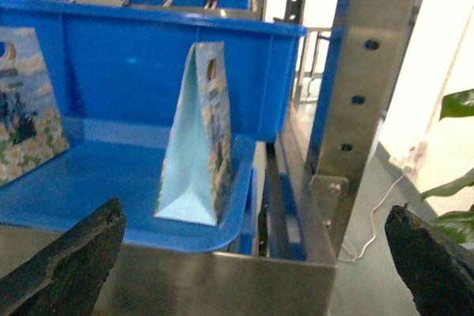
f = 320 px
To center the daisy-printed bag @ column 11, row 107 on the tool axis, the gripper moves 24.4 cm left and 7.0 cm down.
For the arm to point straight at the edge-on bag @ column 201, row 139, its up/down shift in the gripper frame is 6.8 cm down.
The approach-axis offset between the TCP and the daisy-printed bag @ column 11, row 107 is 22.5 cm.
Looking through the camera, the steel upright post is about 27.9 cm away.
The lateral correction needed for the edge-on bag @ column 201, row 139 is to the left.
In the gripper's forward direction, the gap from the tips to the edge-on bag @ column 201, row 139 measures 15.7 cm.
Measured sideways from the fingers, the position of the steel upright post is 11.4 cm right.
